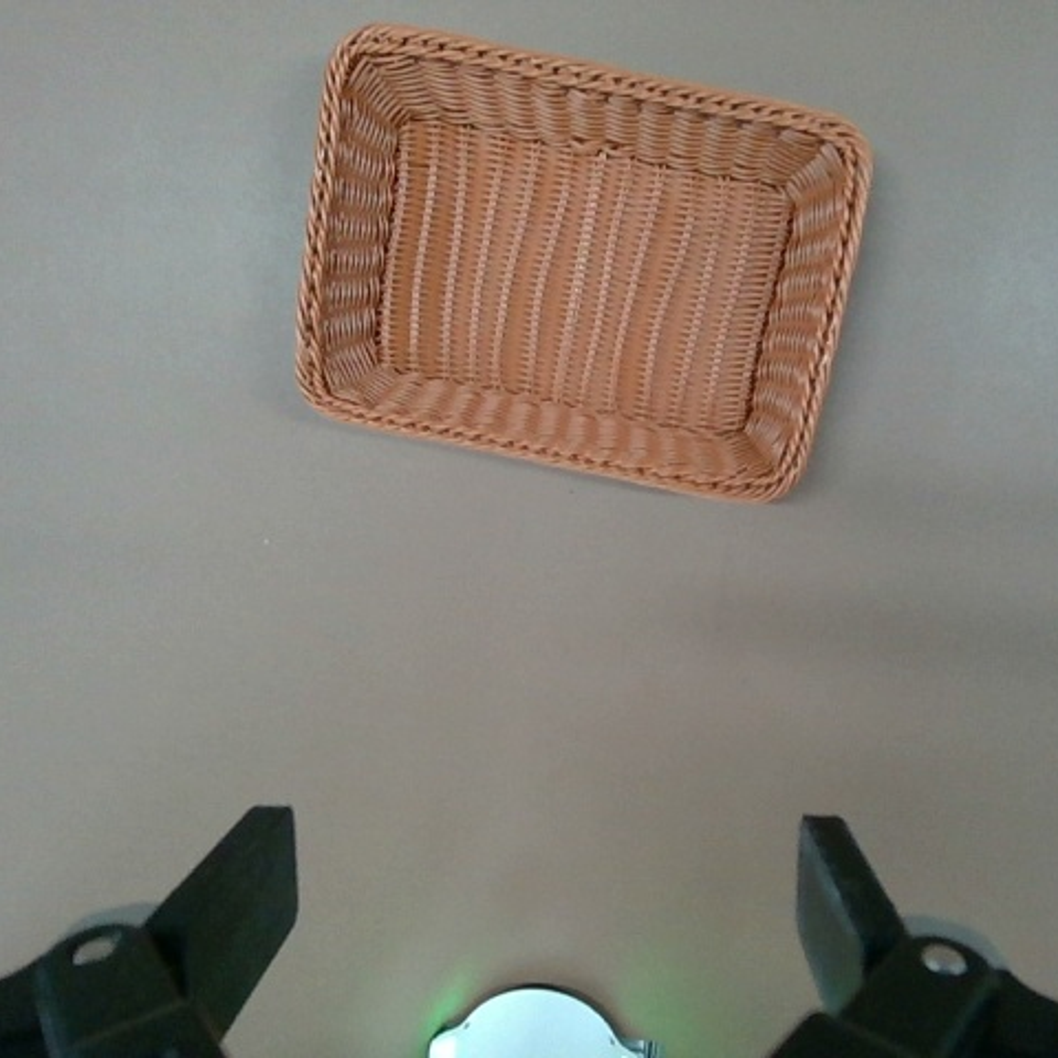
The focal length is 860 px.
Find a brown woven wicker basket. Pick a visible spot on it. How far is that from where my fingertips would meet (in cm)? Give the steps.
Where the fingertips would meet: pixel (548, 861), depth ≈ 16.4 cm
Brown woven wicker basket: pixel (578, 265), depth ≈ 59.3 cm
Ahead = object depth − fingertip depth = 59.3 − 16.4 = 42.9 cm
Right of the fingertips ≈ -0.6 cm
Down from the fingertips ≈ -25.2 cm
Distance = √(ahead² + right² + down²) = √(42.9² + (-0.6)² + (-25.2)²) = 49.8 cm
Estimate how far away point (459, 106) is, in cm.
55.9
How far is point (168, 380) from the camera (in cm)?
62.4
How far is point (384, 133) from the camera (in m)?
0.564
